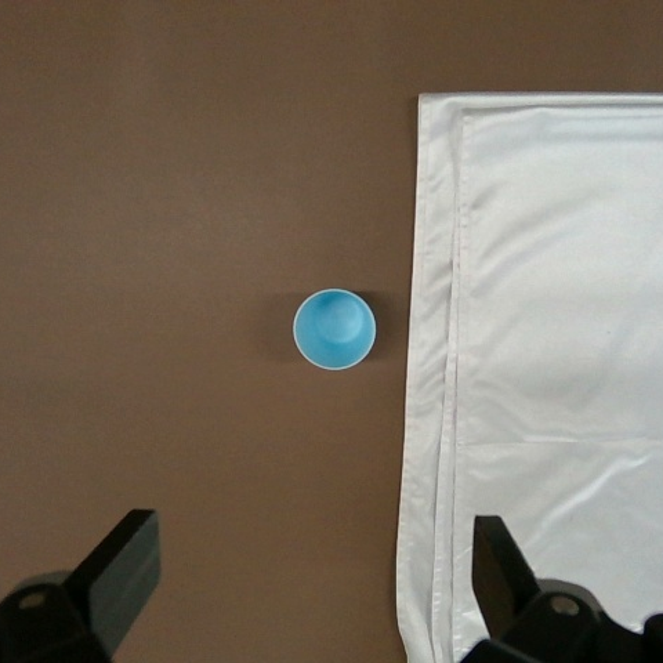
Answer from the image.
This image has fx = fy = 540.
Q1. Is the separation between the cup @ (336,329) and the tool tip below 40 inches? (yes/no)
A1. Yes.

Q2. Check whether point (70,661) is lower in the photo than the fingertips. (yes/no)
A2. Yes.

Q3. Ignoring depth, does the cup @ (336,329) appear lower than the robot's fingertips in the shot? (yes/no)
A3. No.

